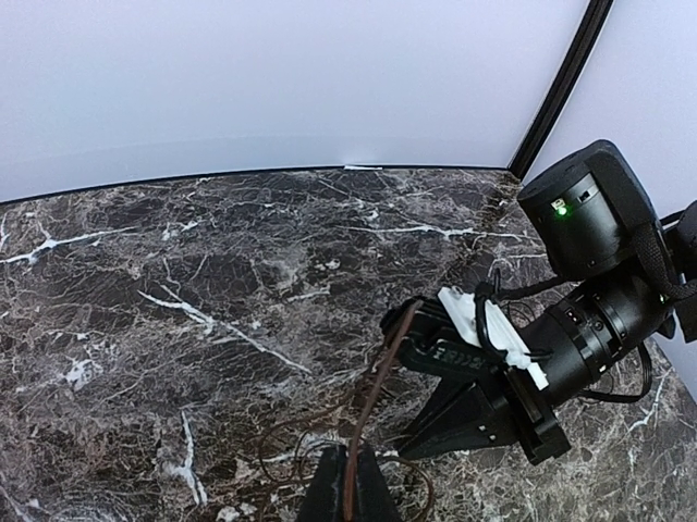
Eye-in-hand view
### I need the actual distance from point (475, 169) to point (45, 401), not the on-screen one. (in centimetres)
73

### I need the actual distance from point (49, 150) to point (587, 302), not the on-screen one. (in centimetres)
55

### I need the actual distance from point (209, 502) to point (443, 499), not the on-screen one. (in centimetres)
17

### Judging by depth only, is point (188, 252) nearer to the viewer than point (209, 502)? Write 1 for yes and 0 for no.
0

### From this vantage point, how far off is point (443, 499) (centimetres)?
24

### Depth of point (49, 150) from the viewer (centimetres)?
35

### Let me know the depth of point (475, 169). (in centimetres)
67

